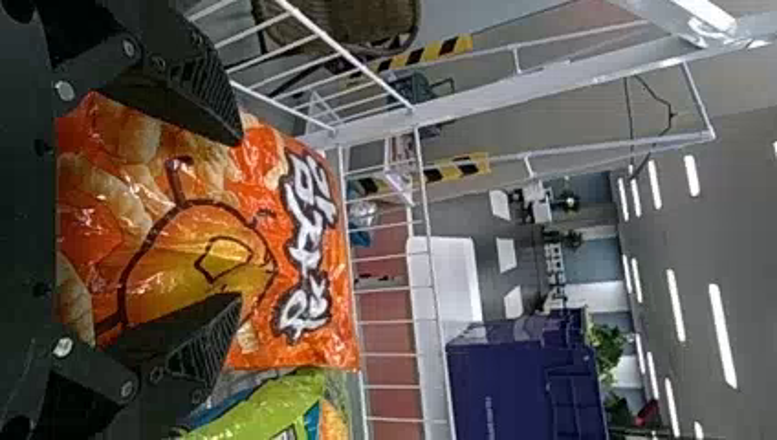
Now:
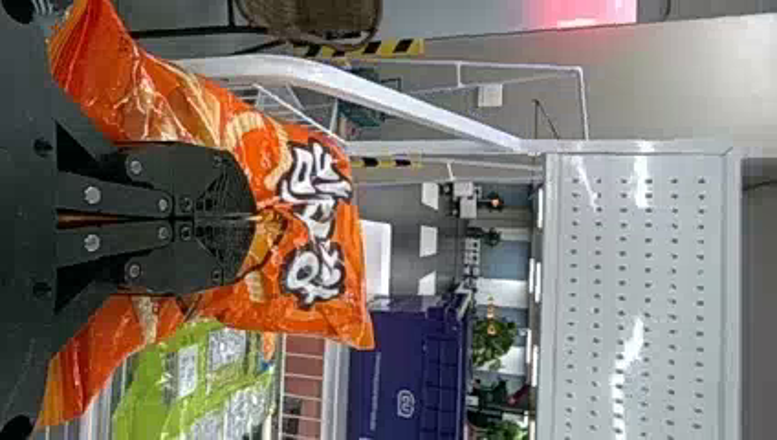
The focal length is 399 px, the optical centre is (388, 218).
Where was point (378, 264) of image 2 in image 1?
[466, 287]
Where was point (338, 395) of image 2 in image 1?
out of view
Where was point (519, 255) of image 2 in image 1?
[608, 254]
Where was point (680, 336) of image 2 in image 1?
out of view
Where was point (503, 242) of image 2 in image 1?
[586, 243]
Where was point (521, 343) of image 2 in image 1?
[631, 351]
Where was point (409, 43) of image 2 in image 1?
[454, 41]
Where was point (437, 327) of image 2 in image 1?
[561, 358]
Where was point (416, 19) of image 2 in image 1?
[457, 16]
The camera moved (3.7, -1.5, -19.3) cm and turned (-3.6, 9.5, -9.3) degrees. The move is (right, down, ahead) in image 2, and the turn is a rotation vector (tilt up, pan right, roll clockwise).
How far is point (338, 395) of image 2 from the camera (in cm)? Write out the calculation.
Same point in image 1: out of view, so can't triangulate
Estimated depth ≈ 113.0 cm
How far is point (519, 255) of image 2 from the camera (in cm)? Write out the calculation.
Same point in image 1: (608, 254)
Lens distortion: small
With the camera's turn undone = (608, 254) rotated by (3.6, -9.5, 9.3) degrees = (522, 255)
Parallax in x = 522 − 519 = 3 px, too small to triangulate
Estimated depth ≈ 893.2 cm
